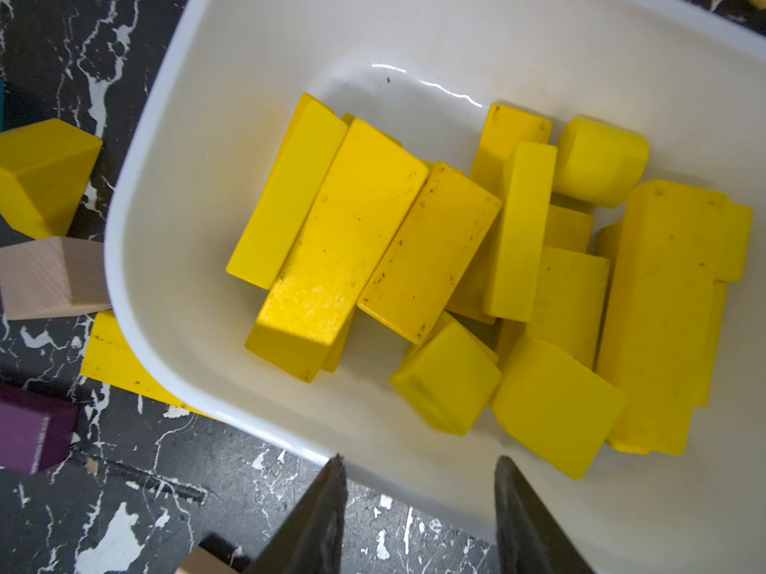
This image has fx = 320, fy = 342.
Across and up/down, how far is the white tub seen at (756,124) from where the TCP is pointing, in m? Return JSON. Use signs: + is right and down.
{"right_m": 0.118, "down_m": -0.086}
to get to the yellow block seen at (405,295), which way does the gripper go and how far on each axis
Measure in m. Return JSON. Positive means right and down and forward.
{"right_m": -0.007, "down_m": -0.034, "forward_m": 0.042}
How far in front of the tool tip does the white tub sit along the gripper's pointing direction, ignoring sideways offset, in m? Return JSON.
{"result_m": 0.066}
